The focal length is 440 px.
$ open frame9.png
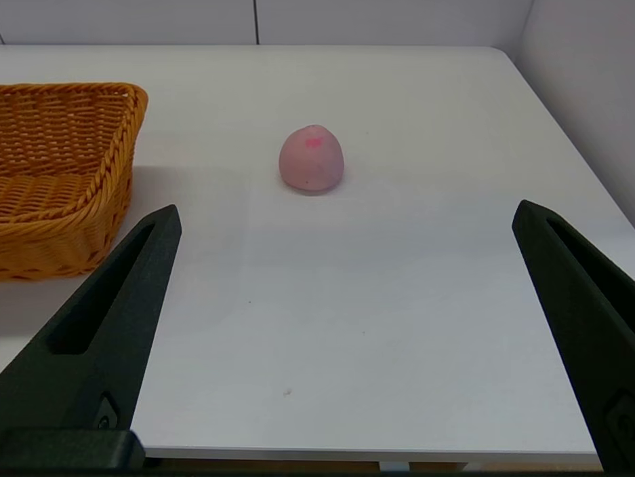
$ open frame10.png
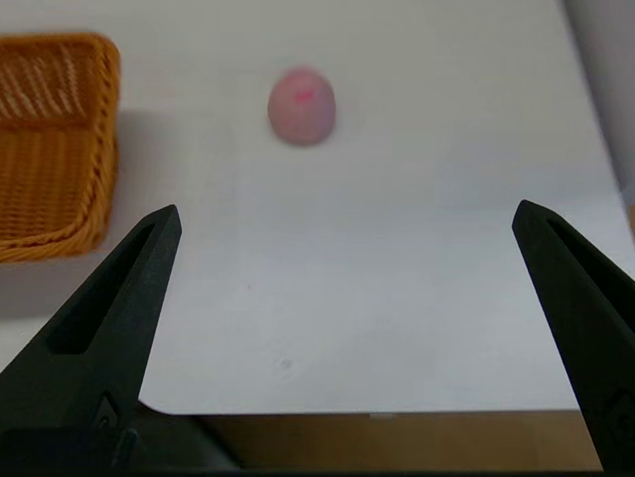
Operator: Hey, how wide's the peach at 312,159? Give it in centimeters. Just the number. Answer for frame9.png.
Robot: 5.8
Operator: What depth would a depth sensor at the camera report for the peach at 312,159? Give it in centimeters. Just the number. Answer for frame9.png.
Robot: 37.6
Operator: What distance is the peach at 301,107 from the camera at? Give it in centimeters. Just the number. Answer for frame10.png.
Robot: 36.0
